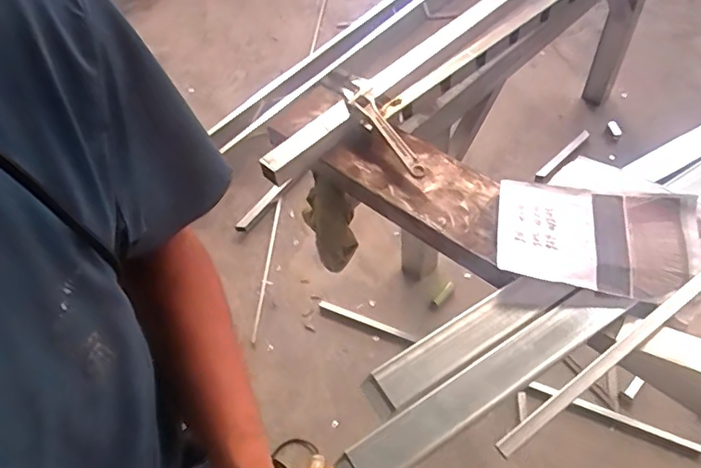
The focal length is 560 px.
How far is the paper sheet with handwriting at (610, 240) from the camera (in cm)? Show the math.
Opposite edges: (496, 234), (700, 251)
Physical size ~ 30.5 cm
Size in pixels = sqrt((700 - 496)**2 + (251 - 234)**2) = 205 px
Distance = focal length * physical size / size in pixels = 560 * 30.5 / 205 = 83.3 cm
